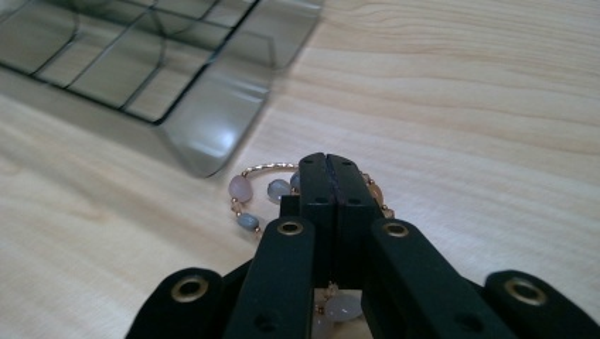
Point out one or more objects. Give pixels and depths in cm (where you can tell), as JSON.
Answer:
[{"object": "bracelet", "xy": [262, 192]}, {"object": "box", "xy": [212, 106], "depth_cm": 9.9}]

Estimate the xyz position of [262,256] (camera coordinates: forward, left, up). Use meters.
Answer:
(0.063, 0.007, -0.018)

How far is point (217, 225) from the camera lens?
0.115 metres

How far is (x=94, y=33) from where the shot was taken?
0.556 ft

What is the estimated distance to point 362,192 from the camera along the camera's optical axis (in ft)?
0.269

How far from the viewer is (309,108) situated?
0.452ft

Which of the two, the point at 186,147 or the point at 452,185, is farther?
the point at 452,185

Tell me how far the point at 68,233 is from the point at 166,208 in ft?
0.123

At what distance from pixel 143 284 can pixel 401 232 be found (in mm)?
89

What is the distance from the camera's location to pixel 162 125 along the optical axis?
0.263 ft

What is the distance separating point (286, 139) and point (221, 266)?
5.7 centimetres

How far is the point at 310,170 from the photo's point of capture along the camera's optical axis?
0.094 meters

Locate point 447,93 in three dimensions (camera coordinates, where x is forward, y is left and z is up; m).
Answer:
(0.138, -0.067, 0.035)

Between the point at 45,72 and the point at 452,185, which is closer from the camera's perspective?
the point at 452,185

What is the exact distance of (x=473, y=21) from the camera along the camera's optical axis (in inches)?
6.26

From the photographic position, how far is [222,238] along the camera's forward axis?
0.112 m

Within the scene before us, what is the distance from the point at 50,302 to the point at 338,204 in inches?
4.16

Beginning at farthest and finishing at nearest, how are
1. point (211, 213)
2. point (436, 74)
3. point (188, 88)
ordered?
point (436, 74), point (211, 213), point (188, 88)
